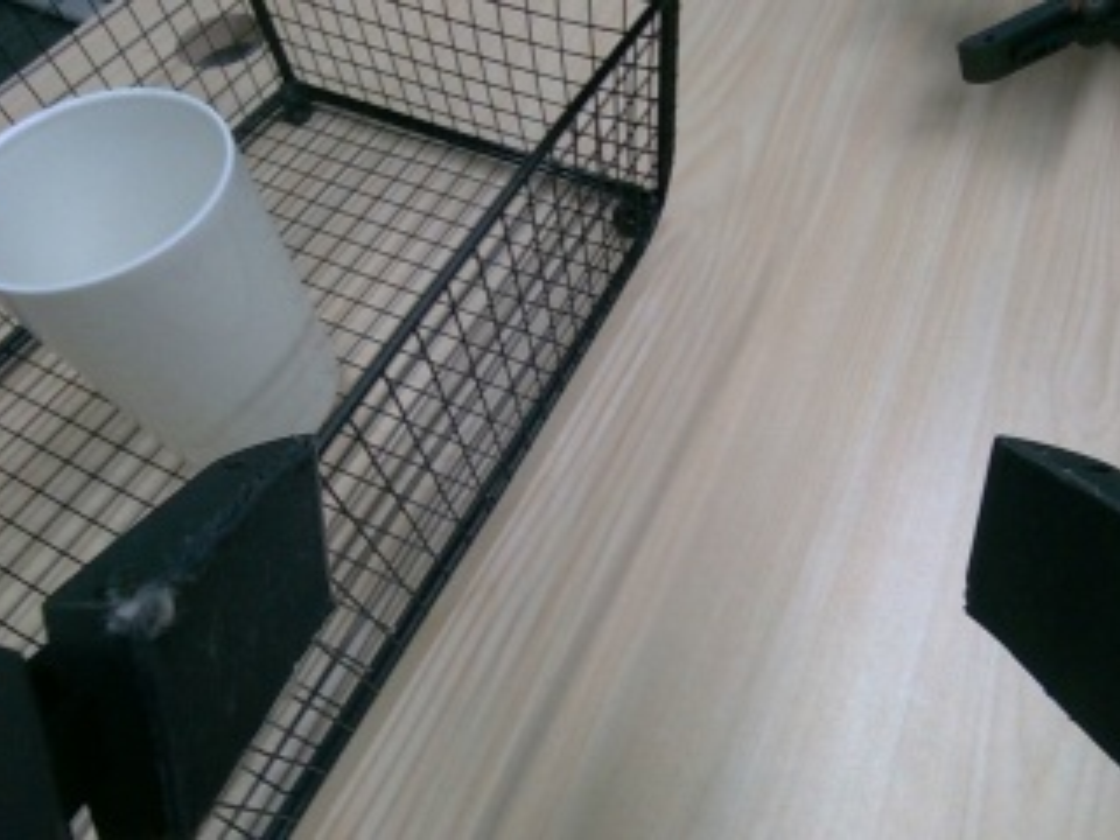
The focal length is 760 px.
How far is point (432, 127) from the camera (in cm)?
35.3
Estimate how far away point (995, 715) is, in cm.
21.9
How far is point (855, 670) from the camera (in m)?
0.227
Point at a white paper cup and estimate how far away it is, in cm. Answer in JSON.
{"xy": [145, 264], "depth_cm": 17.2}
